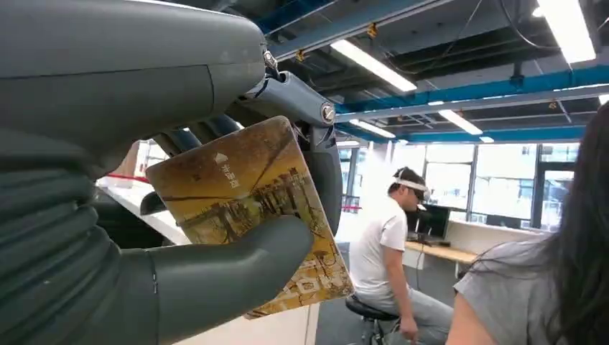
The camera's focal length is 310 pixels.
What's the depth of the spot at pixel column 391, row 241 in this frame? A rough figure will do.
Estimated at 1.60 metres.
